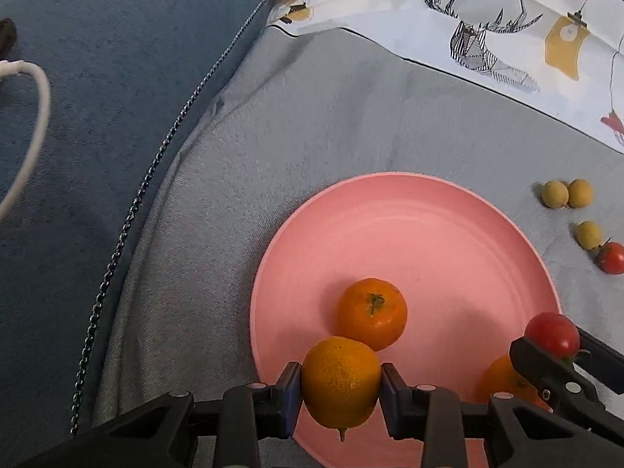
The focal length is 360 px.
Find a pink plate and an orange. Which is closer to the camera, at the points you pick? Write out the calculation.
Pink plate: at (467, 273), depth ≈ 23.0 cm
Orange: at (372, 311), depth ≈ 18.2 cm
Compare the depths: 18.2 < 23.0
Closer: orange
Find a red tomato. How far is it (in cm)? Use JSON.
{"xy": [550, 331], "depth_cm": 15.6}
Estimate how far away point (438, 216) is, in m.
0.24
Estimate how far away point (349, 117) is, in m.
0.27
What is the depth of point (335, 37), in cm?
30.5
